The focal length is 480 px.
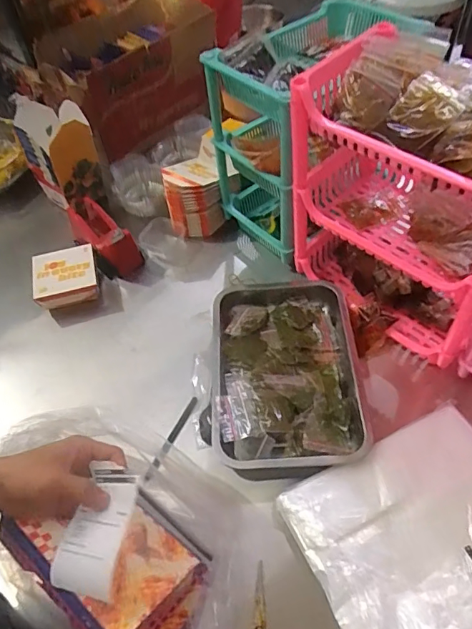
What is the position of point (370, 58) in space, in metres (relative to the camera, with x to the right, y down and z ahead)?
(0.169, -0.322, 0.602)

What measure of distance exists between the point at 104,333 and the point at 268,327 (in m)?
0.29

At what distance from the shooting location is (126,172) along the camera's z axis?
3.621ft

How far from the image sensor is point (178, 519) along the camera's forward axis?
613mm

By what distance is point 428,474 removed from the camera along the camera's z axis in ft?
2.01

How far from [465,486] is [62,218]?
3.059ft

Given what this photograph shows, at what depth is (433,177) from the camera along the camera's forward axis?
1.701ft

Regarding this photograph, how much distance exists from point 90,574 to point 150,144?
1.07m

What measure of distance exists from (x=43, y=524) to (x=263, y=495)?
0.31m

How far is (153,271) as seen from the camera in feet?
3.06

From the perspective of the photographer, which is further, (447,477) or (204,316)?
(204,316)

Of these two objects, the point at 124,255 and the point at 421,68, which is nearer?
the point at 421,68

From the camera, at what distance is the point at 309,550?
57.3 cm

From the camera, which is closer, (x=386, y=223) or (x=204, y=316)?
(x=386, y=223)

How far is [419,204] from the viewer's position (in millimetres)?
662

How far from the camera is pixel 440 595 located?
1.754 feet

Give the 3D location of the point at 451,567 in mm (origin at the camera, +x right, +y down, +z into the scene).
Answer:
(244, 287, 542)

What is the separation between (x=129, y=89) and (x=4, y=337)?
0.58 m

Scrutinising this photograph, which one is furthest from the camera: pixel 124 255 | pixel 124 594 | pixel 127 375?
pixel 124 255

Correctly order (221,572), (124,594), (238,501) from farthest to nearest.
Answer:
(238,501) → (221,572) → (124,594)

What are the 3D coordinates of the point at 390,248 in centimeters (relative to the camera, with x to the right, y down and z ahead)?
(22.6, -9.7, 70.2)

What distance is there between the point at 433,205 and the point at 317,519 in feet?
1.44

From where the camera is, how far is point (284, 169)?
0.72m
